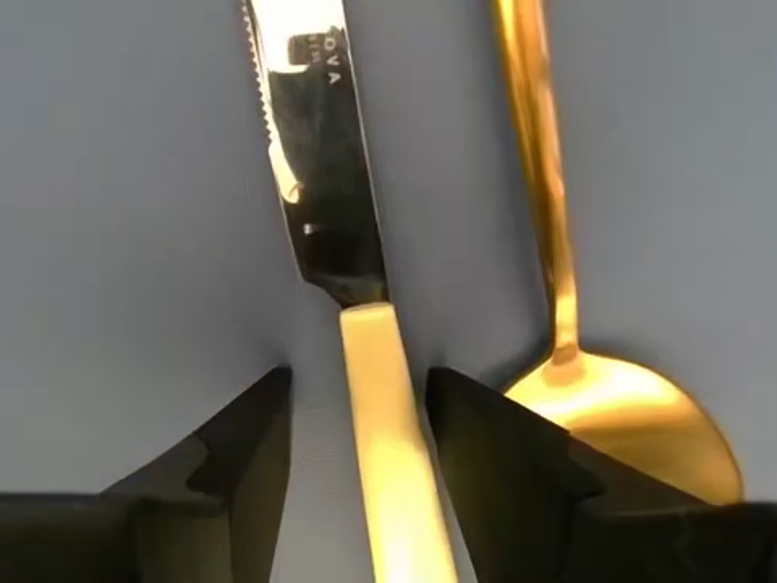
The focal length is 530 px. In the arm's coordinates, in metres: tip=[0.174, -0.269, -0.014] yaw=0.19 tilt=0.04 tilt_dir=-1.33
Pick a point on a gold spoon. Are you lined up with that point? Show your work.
Gold spoon: pixel (567, 326)
Where the gripper would land: (360, 387)
Gap right in the picture ~ 0.040 m
Gap up in the picture ~ 0.015 m
Picture right, in the arm's axes = (cos(yaw), sin(yaw)) = (cos(0.19), sin(0.19)) = (0.982, 0.189)
Picture up, in the arm's axes = (-sin(yaw), cos(yaw)) = (-0.189, 0.982)
Move = gap right * picture right + gap up * picture up = 0.040 * (0.982, 0.189) + 0.015 * (-0.189, 0.982) = (0.036, 0.022) m
Target = tip + move = (0.174, -0.269) + (0.036, 0.022) = (0.210, -0.247) m
Distance to move = sqrt(0.036**2 + 0.022**2) = 0.042 m
Lined up (within 0.02 m)? 0.042 >= 0.02, so no
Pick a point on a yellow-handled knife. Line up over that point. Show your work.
Yellow-handled knife: pixel (348, 308)
Where the gripper would land: (360, 387)
Gap right in the picture ~ -0.003 m
Gap up in the picture ~ 0.017 m
Picture right, in the arm's axes = (cos(yaw), sin(yaw)) = (cos(0.19), sin(0.19)) = (0.982, 0.189)
Picture up, in the arm's axes = (-sin(yaw), cos(yaw)) = (-0.189, 0.982)
Move = gap right * picture right + gap up * picture up = -0.003 * (0.982, 0.189) + 0.017 * (-0.189, 0.982) = (-0.006, 0.016) m
Target = tip + move = (0.174, -0.269) + (-0.006, 0.016) = (0.168, -0.253) m
Distance to move = sqrt((-0.006)**2 + 0.016**2) = 0.017 m
Lined up already (within 0.02 m)? 0.017 < 0.02, so yes
